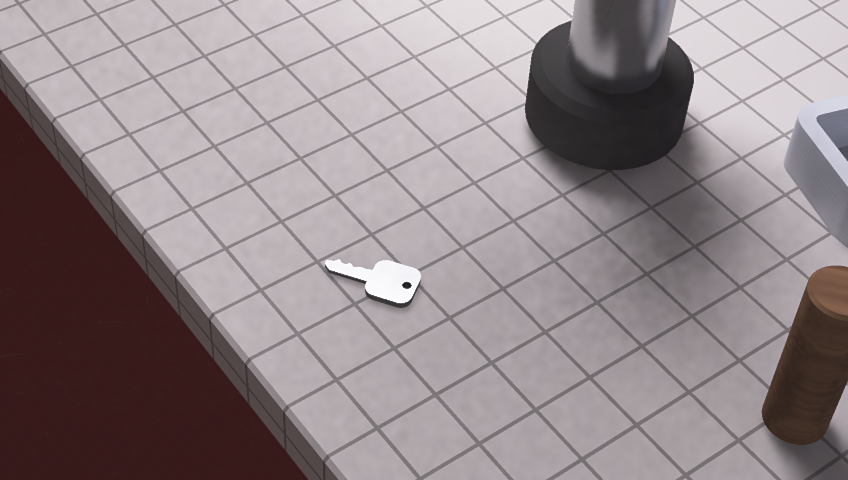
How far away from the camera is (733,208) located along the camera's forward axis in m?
0.641

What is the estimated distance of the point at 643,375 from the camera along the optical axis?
1.895 feet

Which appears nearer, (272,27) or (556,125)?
(556,125)

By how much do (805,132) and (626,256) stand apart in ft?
0.317

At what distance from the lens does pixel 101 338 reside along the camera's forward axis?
66.87 inches

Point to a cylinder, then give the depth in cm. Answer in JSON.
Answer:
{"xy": [811, 362], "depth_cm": 52.3}

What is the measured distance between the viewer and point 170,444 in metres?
1.605

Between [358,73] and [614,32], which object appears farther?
[358,73]

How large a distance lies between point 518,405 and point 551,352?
0.030 m

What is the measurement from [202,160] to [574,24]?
0.563 ft

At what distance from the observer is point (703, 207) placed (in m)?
0.641

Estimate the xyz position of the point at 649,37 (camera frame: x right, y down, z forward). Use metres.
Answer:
(0.094, -0.084, 0.615)

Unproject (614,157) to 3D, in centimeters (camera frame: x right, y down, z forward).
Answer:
(8.3, -3.6, 64.2)

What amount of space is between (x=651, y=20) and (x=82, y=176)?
25.8cm

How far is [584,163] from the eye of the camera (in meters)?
0.648

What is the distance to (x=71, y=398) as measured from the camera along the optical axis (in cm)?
164.0

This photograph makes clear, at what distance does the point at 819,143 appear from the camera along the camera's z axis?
630 mm

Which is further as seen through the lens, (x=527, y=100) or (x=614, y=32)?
(x=527, y=100)
